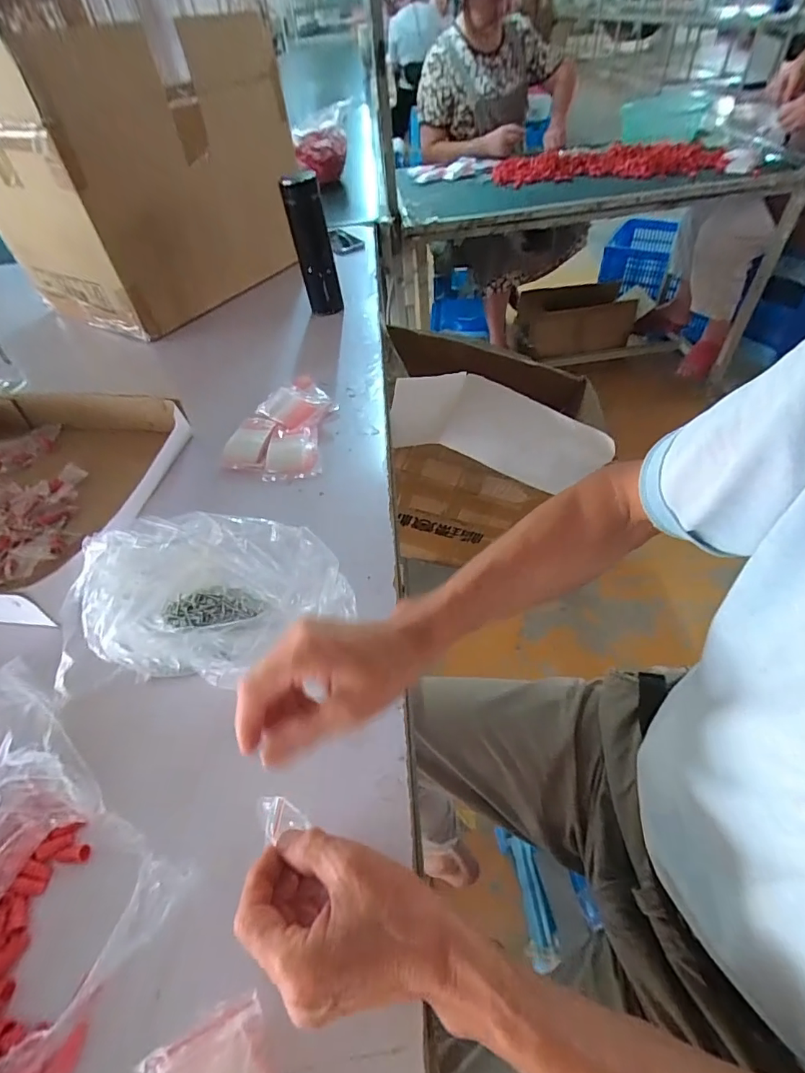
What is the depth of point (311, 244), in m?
0.830
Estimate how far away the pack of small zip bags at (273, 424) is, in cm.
67.8
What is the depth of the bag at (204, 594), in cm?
44.5
